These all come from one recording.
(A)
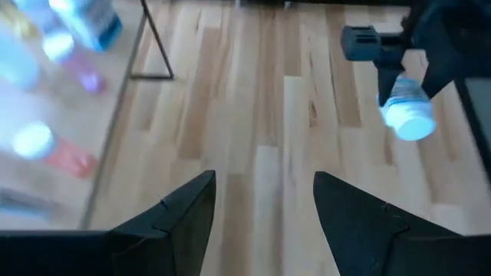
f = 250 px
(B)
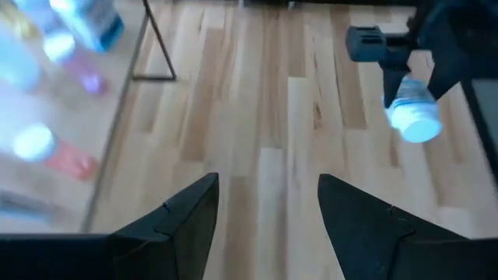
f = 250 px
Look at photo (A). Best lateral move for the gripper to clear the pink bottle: right.
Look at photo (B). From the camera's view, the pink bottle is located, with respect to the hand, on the left.
